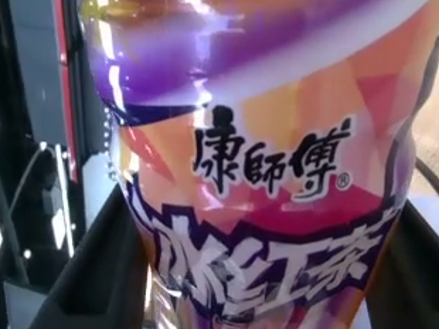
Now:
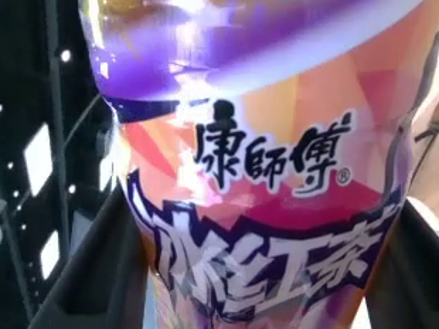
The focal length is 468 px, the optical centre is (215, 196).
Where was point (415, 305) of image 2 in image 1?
on the gripper
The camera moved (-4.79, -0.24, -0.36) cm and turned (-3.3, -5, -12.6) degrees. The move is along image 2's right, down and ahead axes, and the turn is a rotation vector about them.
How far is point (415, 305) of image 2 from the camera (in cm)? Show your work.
Match in image 1: it moves with the camera, so can't triangulate
Depth by eye ~ 8.2 cm
